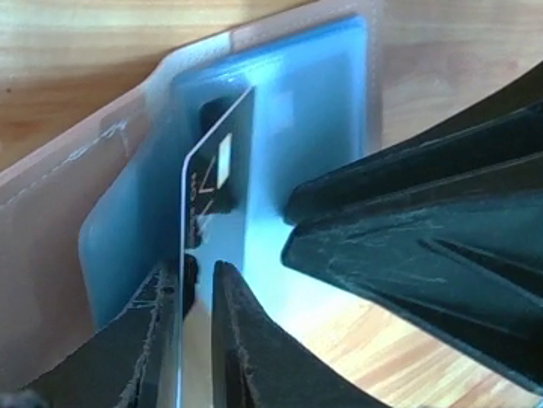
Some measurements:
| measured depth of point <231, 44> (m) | 0.175 |
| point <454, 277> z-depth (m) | 0.177 |
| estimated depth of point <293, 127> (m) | 0.189 |
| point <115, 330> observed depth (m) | 0.099 |
